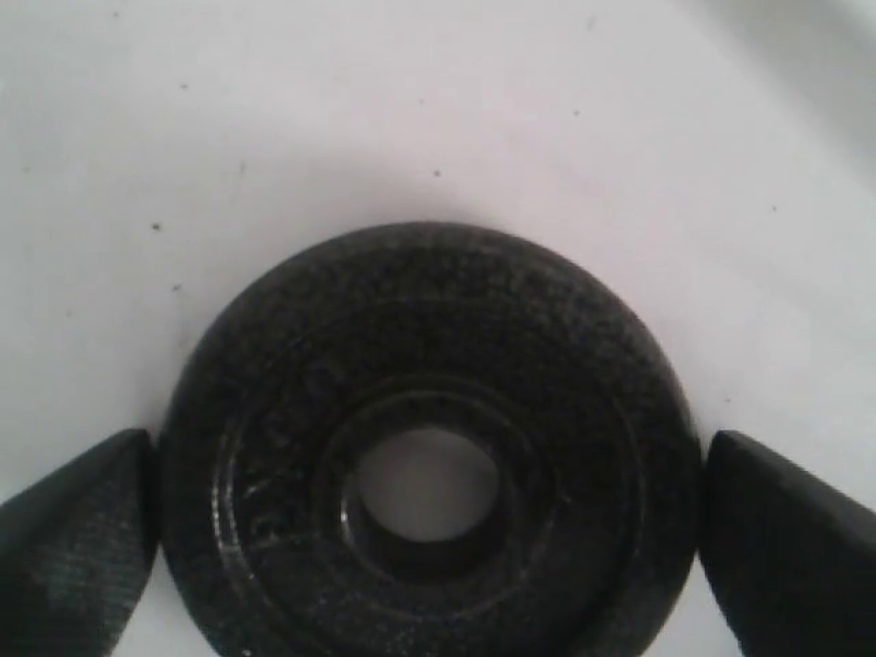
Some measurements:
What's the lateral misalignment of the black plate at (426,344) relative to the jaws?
To be in line with the black plate at (426,344), the fingertips should slide 0.001 m to the left.
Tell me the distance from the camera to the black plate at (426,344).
The black plate at (426,344) lies at roughly 0.102 m from the camera.
